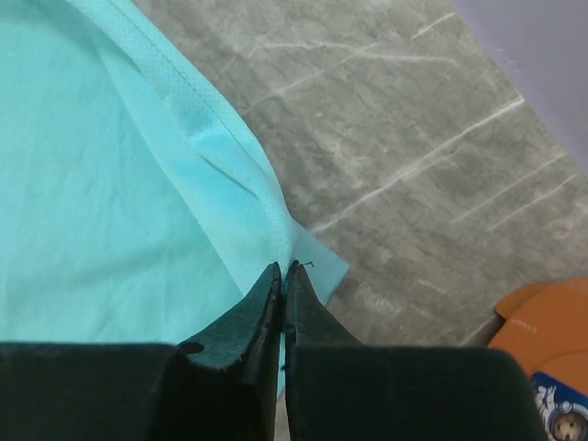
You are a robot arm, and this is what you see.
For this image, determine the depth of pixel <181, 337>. About 21.6 cm.
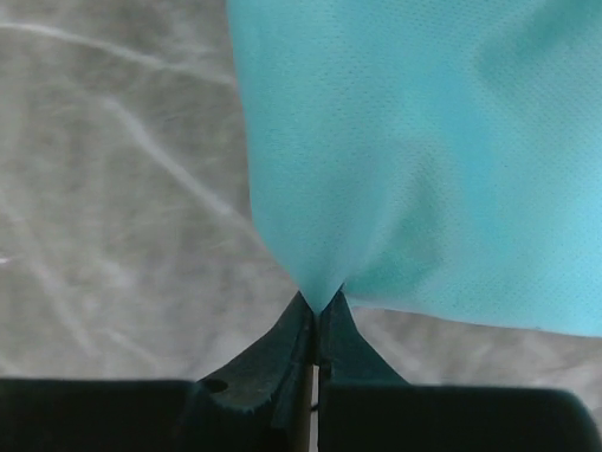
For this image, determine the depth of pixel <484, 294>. About 16.1 cm.
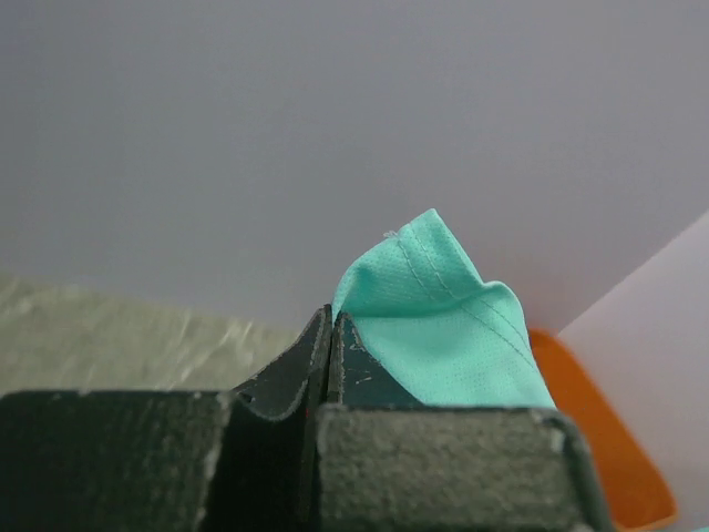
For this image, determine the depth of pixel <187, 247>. About 62.4 cm.
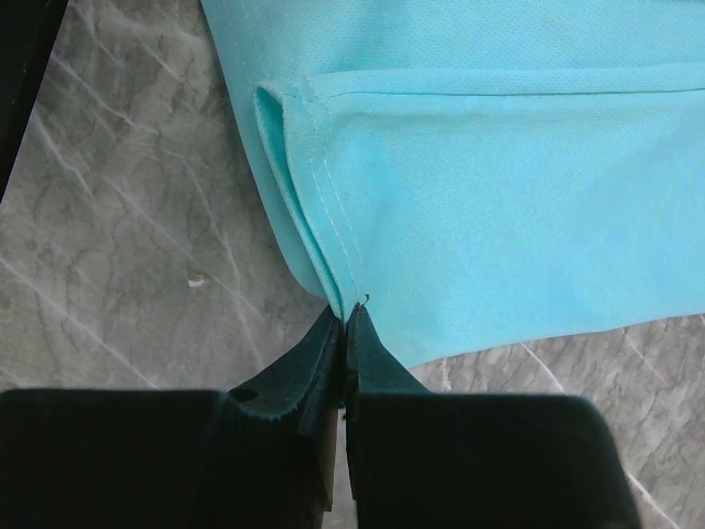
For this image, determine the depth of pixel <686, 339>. About 20.8 cm.
